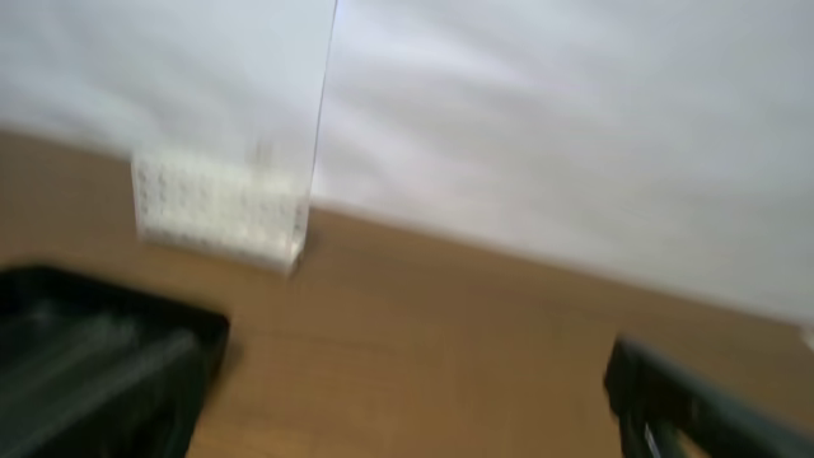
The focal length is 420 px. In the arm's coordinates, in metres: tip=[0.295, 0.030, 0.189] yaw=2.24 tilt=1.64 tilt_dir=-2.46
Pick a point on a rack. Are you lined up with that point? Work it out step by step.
Rack: at (219, 209)
Where the gripper would land if it went straight down: below the image
Gap right in the image ≈ -0.185 m
Gap up in the image ≈ 0.341 m
Image right, in the arm's axes = (cos(yaw), sin(yaw)) = (cos(2.24), sin(2.24)) = (-0.620, 0.784)
Image up, in the arm's axes = (-sin(yaw), cos(yaw)) = (-0.784, -0.620)
Move = gap right × image right + gap up × image up = -0.185 × (-0.620, 0.784) + 0.341 × (-0.784, -0.620) = (-0.153, -0.356) m
Goal = tip + move = (0.295, 0.030) + (-0.153, -0.356) = (0.142, -0.326) m
Length of the move = √((-0.153)² + (-0.356)²) = 0.387 m
Lined up (within 0.02 m)? 0.387 ≥ 0.02, so no
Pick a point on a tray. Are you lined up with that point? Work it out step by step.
Tray: at (127, 303)
Where the gripper would land if it went straight down: below the image
Gap right in the image ≈ -0.197 m
Gap up in the image ≈ 0.196 m
Image right, in the arm's axes = (cos(yaw), sin(yaw)) = (cos(2.24), sin(2.24)) = (-0.620, 0.784)
Image up, in the arm's axes = (-sin(yaw), cos(yaw)) = (-0.784, -0.620)
Move = gap right × image right + gap up × image up = -0.197 × (-0.620, 0.784) + 0.196 × (-0.784, -0.620) = (-0.032, -0.276) m
Goal = tip + move = (0.295, 0.030) + (-0.032, -0.276) = (0.263, -0.246) m
Length of the move = √((-0.032)² + (-0.276)²) = 0.278 m
Lined up (within 0.02 m)? 0.278 ≥ 0.02, so no
